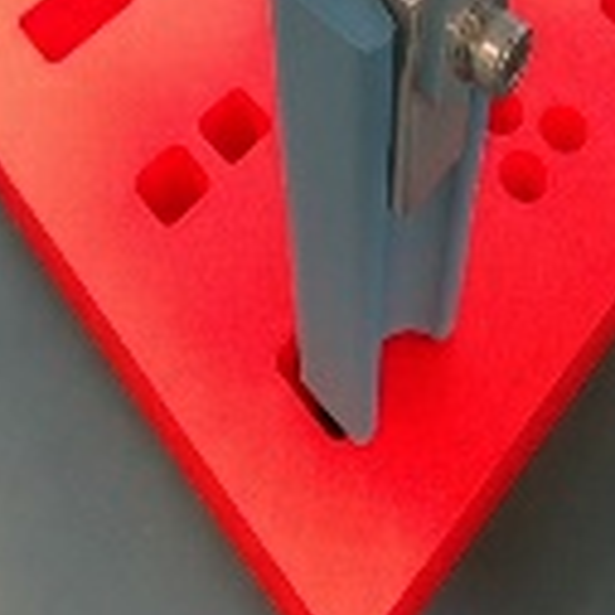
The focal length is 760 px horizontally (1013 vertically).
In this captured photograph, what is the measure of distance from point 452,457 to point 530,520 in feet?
0.187

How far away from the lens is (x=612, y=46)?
0.241 m

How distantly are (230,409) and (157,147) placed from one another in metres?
0.071

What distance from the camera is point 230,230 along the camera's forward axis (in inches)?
8.59

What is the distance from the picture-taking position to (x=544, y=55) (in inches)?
9.47

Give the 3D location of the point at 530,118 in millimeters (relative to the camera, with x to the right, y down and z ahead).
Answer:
(69, -44, 230)

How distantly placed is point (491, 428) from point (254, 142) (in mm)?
110

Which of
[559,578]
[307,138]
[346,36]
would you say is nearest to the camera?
[346,36]

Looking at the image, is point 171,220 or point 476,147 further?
point 171,220

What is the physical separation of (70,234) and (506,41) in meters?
0.146

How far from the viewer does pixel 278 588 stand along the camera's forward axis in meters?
0.200

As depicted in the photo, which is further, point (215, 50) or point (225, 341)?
point (215, 50)

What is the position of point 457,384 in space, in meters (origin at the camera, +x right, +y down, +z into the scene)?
(0.039, 0.015, 0.197)

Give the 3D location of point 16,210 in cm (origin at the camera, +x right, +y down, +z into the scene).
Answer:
(-9.6, -2.4, 25.2)

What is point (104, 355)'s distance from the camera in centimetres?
25.9

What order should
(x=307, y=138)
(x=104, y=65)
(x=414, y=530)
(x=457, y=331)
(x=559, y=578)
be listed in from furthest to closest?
(x=104, y=65)
(x=559, y=578)
(x=457, y=331)
(x=414, y=530)
(x=307, y=138)

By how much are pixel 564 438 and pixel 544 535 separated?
0.085 feet

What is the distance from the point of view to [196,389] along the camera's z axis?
19.9 centimetres

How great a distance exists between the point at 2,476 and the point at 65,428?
0.072ft

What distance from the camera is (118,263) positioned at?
0.705 feet

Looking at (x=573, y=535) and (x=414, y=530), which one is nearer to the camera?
(x=414, y=530)

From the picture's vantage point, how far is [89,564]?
232 mm

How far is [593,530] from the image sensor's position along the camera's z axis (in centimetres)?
23.0
